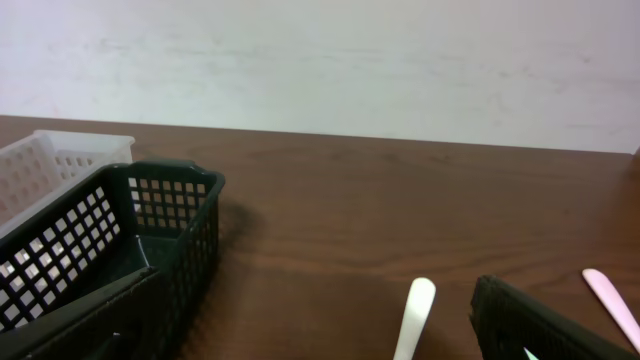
Prompt: One statement says the black lattice basket at (107,258) is right of the image centre; another says it is left. Which should be accepted, the first or the second?
Response: The second

Prompt: Which side edge of the frame is the black lattice basket at (107,258) farthest from: left or right?
Response: Right

